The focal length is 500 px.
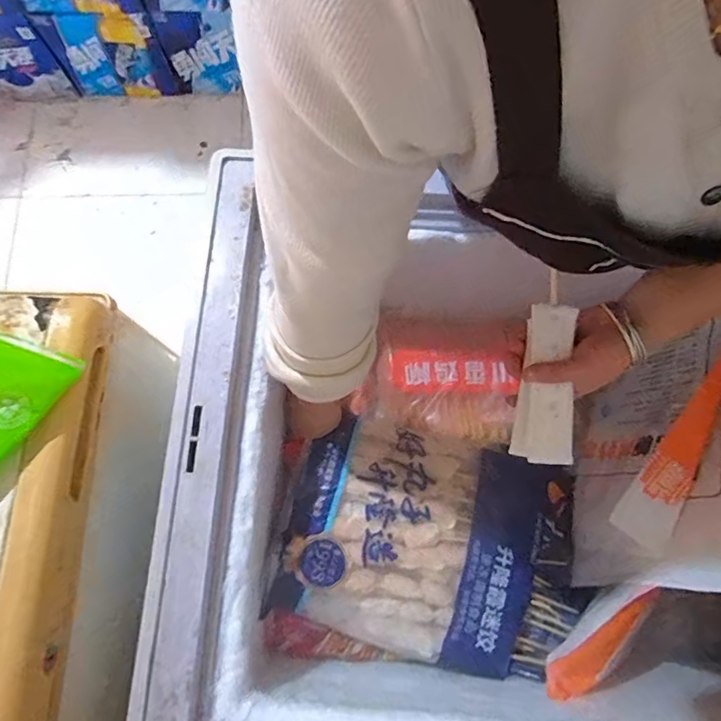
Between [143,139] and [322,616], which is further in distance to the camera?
[143,139]

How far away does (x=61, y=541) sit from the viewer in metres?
0.39

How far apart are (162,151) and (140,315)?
0.50 metres

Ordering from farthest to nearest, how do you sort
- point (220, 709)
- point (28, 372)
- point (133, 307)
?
point (133, 307), point (220, 709), point (28, 372)

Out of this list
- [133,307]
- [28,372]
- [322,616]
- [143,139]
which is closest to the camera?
[28,372]

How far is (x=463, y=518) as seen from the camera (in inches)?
23.36

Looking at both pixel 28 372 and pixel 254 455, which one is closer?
pixel 28 372

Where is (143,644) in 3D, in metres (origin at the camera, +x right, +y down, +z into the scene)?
(-0.174, 0.228, 0.403)

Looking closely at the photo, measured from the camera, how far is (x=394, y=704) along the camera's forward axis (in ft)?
1.50

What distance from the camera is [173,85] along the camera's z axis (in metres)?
1.42

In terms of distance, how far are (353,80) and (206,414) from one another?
0.34 metres

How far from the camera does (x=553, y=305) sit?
45.7 cm

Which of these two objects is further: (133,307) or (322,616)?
(133,307)

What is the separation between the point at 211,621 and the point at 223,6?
1309 mm

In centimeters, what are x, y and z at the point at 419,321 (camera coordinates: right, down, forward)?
(9.0, -5.9, 75.8)

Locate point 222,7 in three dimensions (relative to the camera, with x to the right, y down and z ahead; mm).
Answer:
(-326, -835, 1190)

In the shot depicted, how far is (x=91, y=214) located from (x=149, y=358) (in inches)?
42.08

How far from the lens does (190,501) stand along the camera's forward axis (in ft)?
1.45

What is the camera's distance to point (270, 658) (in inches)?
22.45

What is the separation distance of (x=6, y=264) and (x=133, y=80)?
2.008 ft

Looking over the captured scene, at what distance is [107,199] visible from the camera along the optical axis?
1.37 metres

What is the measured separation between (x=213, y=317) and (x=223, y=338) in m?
0.02

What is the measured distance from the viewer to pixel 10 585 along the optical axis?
36.0cm
